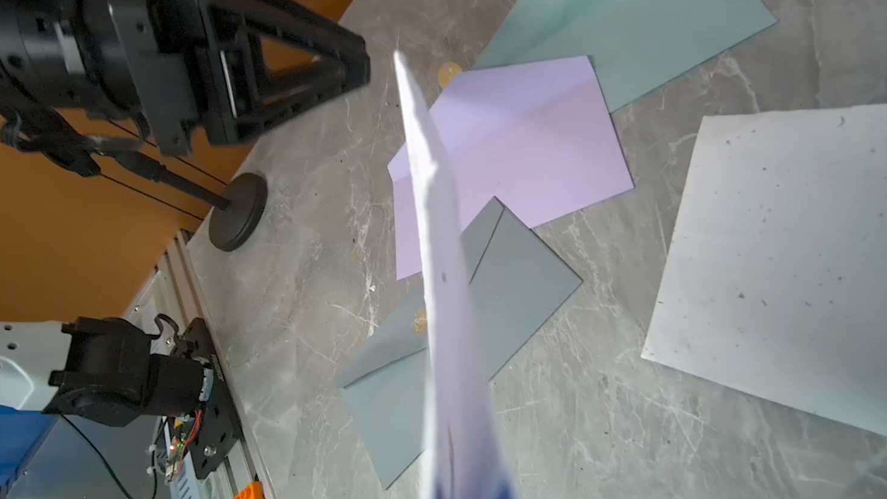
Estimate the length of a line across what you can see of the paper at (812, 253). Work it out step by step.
True size ≈ 17.2 cm
Edges: (788, 405), (836, 109)
Apparent size = √((836 − 788)² + (405 − 109)²) = 300 px
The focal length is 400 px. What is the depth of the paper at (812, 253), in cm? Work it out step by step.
Depth = focal length × true size ÷ apparent size = 400 × 17.2 ÷ 300 = 22.9 cm
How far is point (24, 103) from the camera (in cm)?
19.2
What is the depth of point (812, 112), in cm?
25.5
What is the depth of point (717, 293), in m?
0.250
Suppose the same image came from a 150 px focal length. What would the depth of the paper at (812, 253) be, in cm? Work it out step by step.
Depth = focal length × true size ÷ apparent size = 150 × 17.2 ÷ 300 = 8.6 cm
